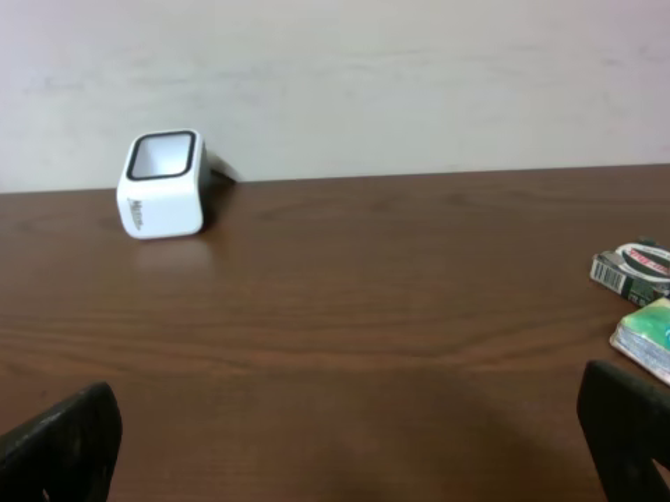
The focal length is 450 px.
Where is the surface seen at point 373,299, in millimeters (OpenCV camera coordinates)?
(33, 41, 391)

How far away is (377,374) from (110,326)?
9.09 inches

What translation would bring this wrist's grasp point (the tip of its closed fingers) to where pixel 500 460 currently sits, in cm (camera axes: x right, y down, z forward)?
(9.4, 8.5, 16.2)

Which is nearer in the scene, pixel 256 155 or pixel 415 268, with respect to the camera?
pixel 415 268

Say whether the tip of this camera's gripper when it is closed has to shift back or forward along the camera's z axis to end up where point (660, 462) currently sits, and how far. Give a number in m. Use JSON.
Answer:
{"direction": "back", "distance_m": 0.025}

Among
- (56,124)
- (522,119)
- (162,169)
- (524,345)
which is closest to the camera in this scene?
(524,345)

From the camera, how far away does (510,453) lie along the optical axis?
0.851 feet

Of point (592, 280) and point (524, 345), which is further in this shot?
point (592, 280)

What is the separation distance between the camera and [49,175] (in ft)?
2.095

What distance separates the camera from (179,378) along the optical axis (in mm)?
329

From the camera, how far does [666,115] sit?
54.6 centimetres

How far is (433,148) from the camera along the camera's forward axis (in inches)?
23.03

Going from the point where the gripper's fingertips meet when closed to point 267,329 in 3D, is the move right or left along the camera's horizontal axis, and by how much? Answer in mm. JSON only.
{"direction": "left", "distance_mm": 55}

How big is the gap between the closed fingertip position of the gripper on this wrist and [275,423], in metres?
0.213

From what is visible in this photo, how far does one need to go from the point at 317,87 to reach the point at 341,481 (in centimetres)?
44.6

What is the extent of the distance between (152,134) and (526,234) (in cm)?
43.8

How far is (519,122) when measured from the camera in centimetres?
56.1

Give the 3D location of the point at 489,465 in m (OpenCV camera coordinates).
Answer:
(0.087, 0.121, 0.255)

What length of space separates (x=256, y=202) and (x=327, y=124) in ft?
0.442

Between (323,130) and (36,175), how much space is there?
416 mm

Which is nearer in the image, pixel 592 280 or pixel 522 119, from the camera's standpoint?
pixel 592 280

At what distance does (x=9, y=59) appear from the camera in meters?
0.557

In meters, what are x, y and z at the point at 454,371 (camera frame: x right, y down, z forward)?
(0.083, 0.084, 0.316)

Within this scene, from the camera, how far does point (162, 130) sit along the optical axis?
0.594 metres

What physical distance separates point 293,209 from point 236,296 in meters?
0.171

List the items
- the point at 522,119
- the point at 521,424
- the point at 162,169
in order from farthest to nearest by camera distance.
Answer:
the point at 522,119, the point at 162,169, the point at 521,424

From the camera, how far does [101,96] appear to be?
0.575 m
